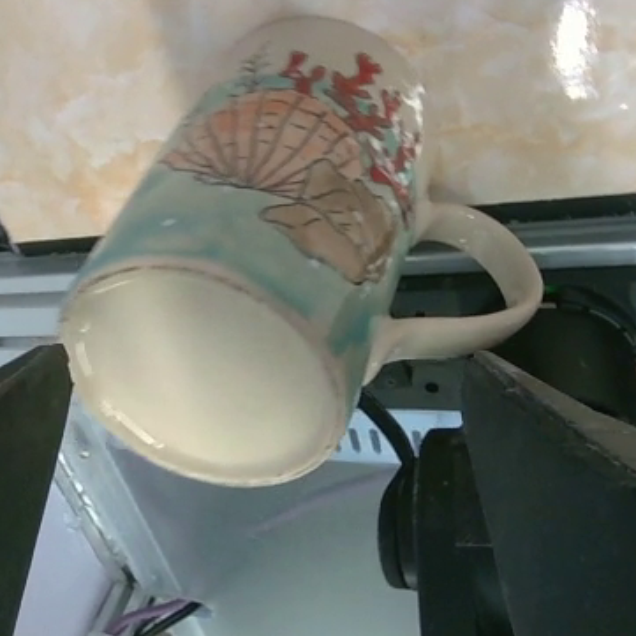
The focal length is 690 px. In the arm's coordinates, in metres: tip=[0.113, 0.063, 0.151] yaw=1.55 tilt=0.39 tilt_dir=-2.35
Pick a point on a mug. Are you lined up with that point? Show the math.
Mug: at (224, 323)
Spot straight below the gripper: (270, 347)
Offset right in the image ≈ -0.011 m
Offset up in the image ≈ 0.004 m
Image right, in the arm's axes = (cos(yaw), sin(yaw)) = (cos(1.55), sin(1.55)) = (0.021, 1.000)
Image up, in the arm's axes = (-sin(yaw), cos(yaw)) = (-1.000, 0.021)
Move = offset right × image right + offset up × image up = -0.011 × (0.021, 1.000) + 0.004 × (-1.000, 0.021) = (-0.004, -0.011) m
Target = tip + move = (0.113, 0.063) + (-0.004, -0.011) = (0.109, 0.052) m
Length of the move = √((-0.004)² + (-0.011)²) = 0.012 m
Lined up (within 0.02 m)? 0.012 < 0.02, so yes
